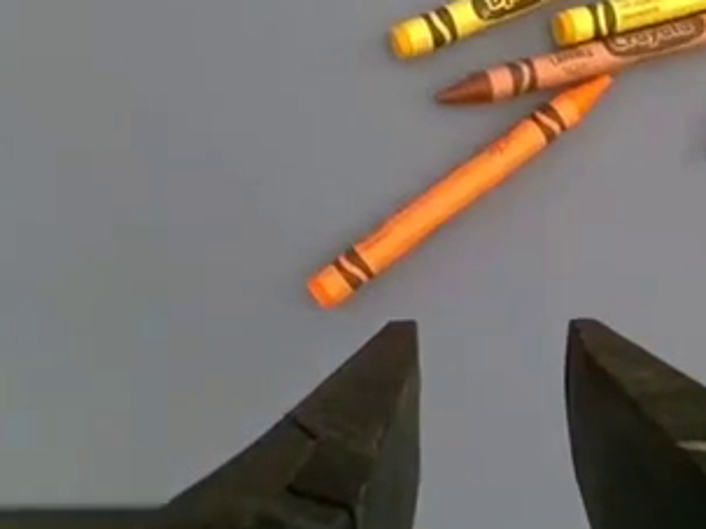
The depth at the point at (x=450, y=45) is 18 cm.
Measured point to point, the point at (x=450, y=45) and the point at (x=306, y=201) are 5 cm apart.
Given the point at (x=33, y=120) and the point at (x=359, y=474), the farther one from the lens is the point at (x=33, y=120).
The point at (x=161, y=80) appears at a camera distance of 18 cm.
The point at (x=306, y=201) is at a depth of 18 cm.
